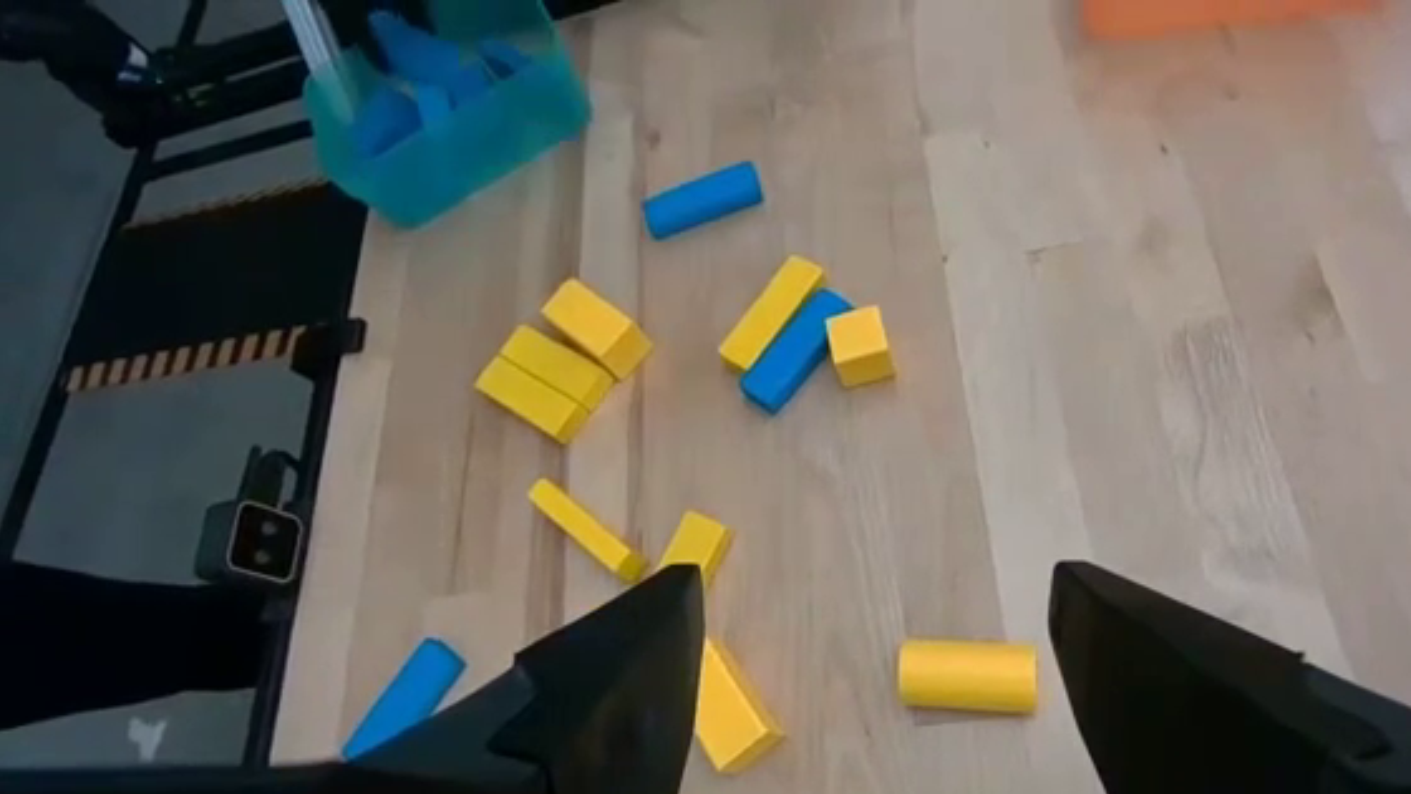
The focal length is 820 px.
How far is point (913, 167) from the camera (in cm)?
50.5
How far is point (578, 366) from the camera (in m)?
0.492
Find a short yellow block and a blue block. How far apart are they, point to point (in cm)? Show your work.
Short yellow block: at (580, 313), depth ≈ 49.0 cm
Blue block: at (726, 190), depth ≈ 51.5 cm
Offset in the image plane ≈ 11.9 cm
Depth offset = 51.5 − 49.0 = 2.5 cm
Distance = √(offset in the image plane² + depth offset²) = √(11.9² + 2.5²) = 12.2 cm
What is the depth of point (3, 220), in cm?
223.3
